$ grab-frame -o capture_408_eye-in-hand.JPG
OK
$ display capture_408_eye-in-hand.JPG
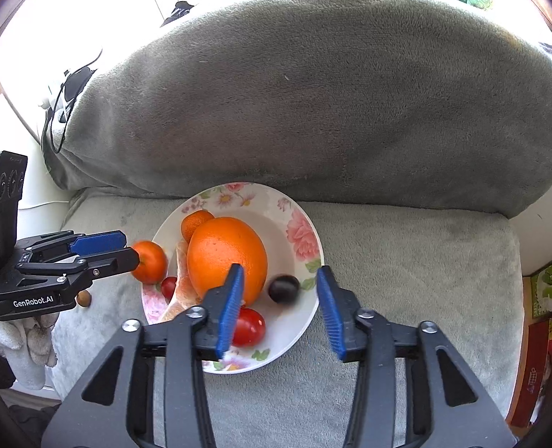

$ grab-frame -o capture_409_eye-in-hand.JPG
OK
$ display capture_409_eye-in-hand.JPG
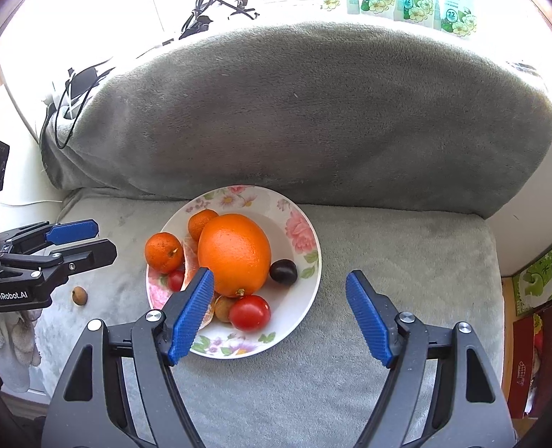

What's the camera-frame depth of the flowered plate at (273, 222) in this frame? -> 22.6 centimeters.
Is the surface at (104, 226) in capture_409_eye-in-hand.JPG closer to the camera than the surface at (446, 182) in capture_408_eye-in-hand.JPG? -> No.
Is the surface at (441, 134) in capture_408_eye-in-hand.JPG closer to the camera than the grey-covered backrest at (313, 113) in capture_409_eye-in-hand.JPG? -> Yes.
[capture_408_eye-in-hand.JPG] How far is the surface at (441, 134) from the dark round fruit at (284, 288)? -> 16.0 centimeters.
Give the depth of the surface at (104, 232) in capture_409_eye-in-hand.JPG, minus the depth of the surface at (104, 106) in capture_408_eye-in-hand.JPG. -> 15.3 centimeters.
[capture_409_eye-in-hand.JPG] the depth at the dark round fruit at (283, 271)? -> 18.2 centimeters.
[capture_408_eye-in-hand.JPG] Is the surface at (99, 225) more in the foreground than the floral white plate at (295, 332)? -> No.
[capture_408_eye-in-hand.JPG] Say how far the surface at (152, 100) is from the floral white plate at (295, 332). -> 20.3 centimeters.
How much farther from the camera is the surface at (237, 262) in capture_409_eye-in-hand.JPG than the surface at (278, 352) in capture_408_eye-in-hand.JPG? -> 2.7 centimeters.
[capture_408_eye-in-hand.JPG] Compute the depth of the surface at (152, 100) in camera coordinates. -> 13.1 centimeters.
